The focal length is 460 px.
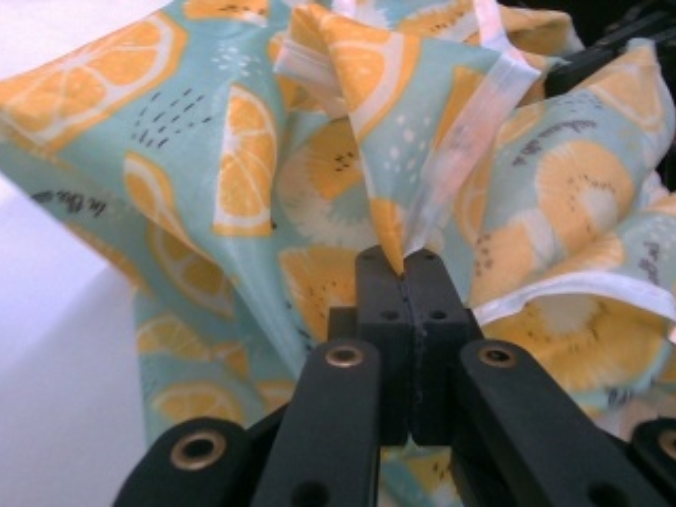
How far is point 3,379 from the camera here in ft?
0.546

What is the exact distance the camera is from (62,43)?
13.38 inches

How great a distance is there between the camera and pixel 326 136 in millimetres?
148

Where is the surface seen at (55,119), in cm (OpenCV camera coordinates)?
(-7.4, -3.5, 12.2)

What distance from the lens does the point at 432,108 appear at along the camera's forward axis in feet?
0.350

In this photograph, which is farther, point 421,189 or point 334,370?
point 421,189

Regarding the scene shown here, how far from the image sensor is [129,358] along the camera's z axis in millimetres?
182

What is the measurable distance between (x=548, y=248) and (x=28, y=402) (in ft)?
0.594

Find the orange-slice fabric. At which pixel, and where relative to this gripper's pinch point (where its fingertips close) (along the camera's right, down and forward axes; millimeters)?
(326, 180), offset (-16, -30, 30)

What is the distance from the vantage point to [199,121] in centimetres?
11.9

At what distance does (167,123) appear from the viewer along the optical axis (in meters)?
0.121

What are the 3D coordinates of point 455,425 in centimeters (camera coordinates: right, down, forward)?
(2.0, 2.9, 7.7)

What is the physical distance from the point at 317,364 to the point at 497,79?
0.286 feet

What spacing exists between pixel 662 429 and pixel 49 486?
166mm

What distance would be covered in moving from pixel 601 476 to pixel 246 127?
0.101 m

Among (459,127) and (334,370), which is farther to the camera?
(459,127)

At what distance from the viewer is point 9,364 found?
17.1cm
